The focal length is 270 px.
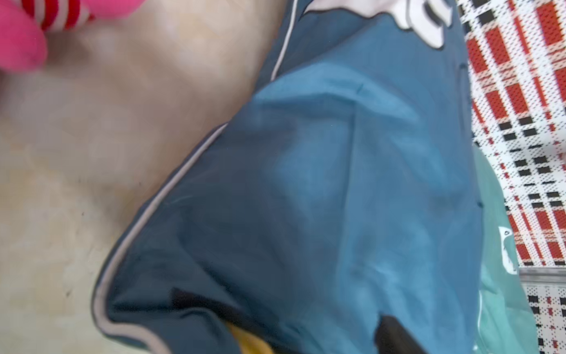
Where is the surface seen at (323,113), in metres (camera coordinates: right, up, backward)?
(0.024, 0.035, -0.160)

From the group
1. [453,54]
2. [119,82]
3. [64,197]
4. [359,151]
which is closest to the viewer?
[359,151]

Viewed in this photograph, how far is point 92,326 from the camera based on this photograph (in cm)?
17.7

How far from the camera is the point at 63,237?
0.577 ft

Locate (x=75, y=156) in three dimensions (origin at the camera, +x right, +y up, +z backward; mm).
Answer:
(-141, 13, -188)

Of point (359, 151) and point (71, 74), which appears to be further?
point (71, 74)

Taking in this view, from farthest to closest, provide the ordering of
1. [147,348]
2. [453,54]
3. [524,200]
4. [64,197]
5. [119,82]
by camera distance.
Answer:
[524,200]
[453,54]
[119,82]
[64,197]
[147,348]

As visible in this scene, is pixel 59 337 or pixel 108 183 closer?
pixel 59 337

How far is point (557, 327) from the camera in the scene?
729mm

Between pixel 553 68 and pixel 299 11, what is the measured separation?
52.0 cm

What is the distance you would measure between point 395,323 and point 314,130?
9.5cm

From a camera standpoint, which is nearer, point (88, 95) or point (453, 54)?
point (88, 95)

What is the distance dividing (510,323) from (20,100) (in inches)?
23.91

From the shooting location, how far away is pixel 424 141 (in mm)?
186

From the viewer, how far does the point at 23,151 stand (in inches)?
6.70

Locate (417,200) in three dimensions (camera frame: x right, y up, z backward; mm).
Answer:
(84, -14, -170)

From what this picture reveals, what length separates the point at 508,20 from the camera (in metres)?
0.448

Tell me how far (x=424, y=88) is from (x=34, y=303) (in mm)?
287

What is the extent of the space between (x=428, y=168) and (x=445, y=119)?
0.052m

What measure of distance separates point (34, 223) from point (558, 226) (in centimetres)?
97.7

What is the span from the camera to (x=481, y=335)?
0.354 metres

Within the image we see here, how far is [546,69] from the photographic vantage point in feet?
1.547

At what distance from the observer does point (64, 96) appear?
7.49 inches
